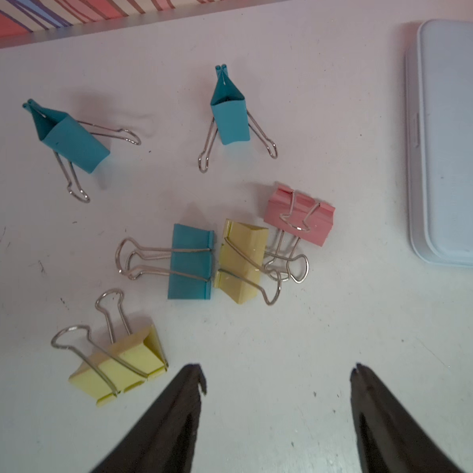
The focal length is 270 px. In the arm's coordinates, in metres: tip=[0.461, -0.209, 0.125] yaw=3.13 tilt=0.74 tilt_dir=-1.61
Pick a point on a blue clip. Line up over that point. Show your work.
Blue clip: pixel (231, 114)
Going straight down, the gripper lands at: (270, 343)
Error right in the image: about -0.029 m
Error up in the image: about 0.157 m
Image right, in the arm's axes = (cos(yaw), sin(yaw)) = (cos(3.13), sin(3.13)) = (-1.000, 0.012)
Image up, in the arm's axes = (-sin(yaw), cos(yaw)) = (-0.012, -1.000)
Move = error right * image right + error up * image up = -0.029 * (-1.000, 0.012) + 0.157 * (-0.012, -1.000) = (0.027, -0.157) m
Target = tip + move = (0.461, -0.209) + (0.027, -0.157) = (0.488, -0.366) m
Distance to move = sqrt(0.027^2 + (-0.157)^2) = 0.159 m
Lined up before moving (within 0.02 m)? 0.159 >= 0.02, so no
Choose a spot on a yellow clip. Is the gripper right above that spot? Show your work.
Yellow clip: pixel (245, 238)
Going straight down, the gripper lands at: (270, 343)
Error right in the image: about -0.018 m
Error up in the image: about 0.068 m
Image right, in the arm's axes = (cos(yaw), sin(yaw)) = (cos(3.13), sin(3.13)) = (-1.000, 0.012)
Image up, in the arm's axes = (-sin(yaw), cos(yaw)) = (-0.012, -1.000)
Move = error right * image right + error up * image up = -0.018 * (-1.000, 0.012) + 0.068 * (-0.012, -1.000) = (0.017, -0.068) m
Target = tip + move = (0.461, -0.209) + (0.017, -0.068) = (0.478, -0.277) m
Distance to move = sqrt(0.017^2 + (-0.068)^2) = 0.070 m
Lined up (within 0.02 m)? 0.070 >= 0.02, so no
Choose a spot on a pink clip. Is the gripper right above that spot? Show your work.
Pink clip: pixel (300, 215)
Going straight down, the gripper lands at: (270, 343)
Error right in the image: about 0.023 m
Error up in the image: about 0.086 m
Image right, in the arm's axes = (cos(yaw), sin(yaw)) = (cos(3.13), sin(3.13)) = (-1.000, 0.012)
Image up, in the arm's axes = (-sin(yaw), cos(yaw)) = (-0.012, -1.000)
Move = error right * image right + error up * image up = 0.023 * (-1.000, 0.012) + 0.086 * (-0.012, -1.000) = (-0.024, -0.086) m
Target = tip + move = (0.461, -0.209) + (-0.024, -0.086) = (0.437, -0.295) m
Distance to move = sqrt((-0.024)^2 + (-0.086)^2) = 0.089 m
Lined up (within 0.02 m)? 0.089 >= 0.02, so no
